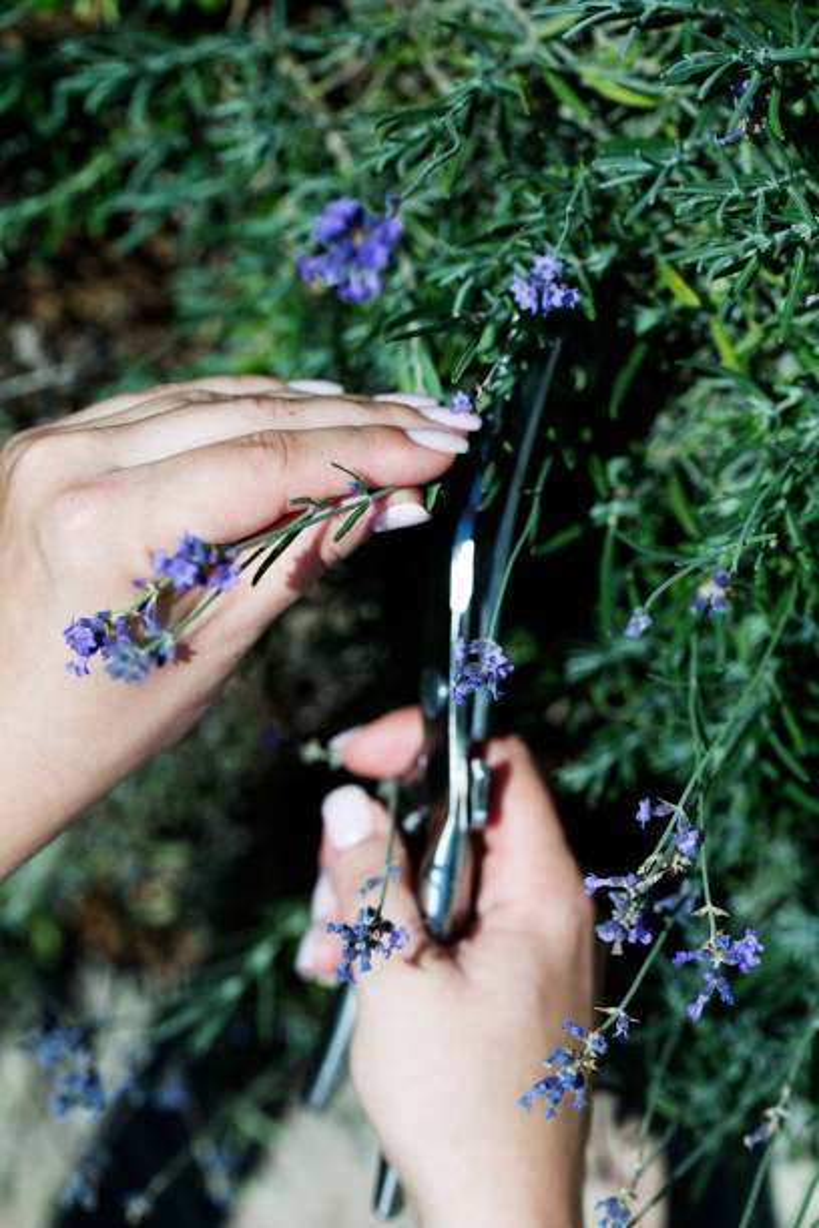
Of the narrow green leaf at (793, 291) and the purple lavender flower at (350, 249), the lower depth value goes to the narrow green leaf.
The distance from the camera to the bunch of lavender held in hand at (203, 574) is 29.2 centimeters.
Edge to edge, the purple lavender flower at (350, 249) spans 2.5 centimeters.
